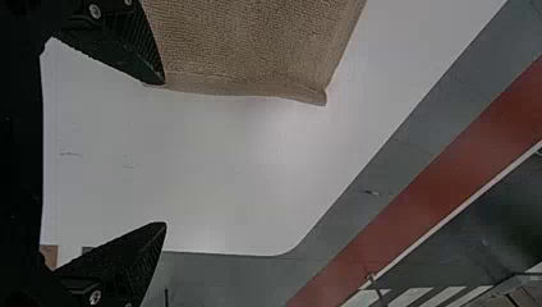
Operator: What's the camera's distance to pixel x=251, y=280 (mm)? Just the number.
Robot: 2258
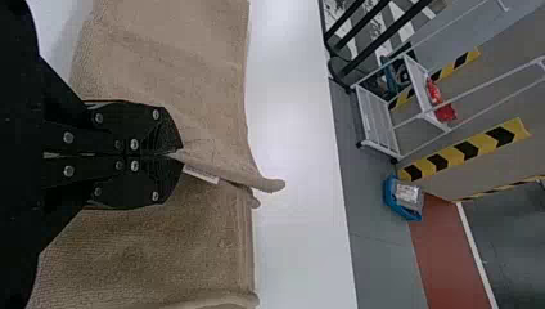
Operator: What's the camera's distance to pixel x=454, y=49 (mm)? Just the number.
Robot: 2029
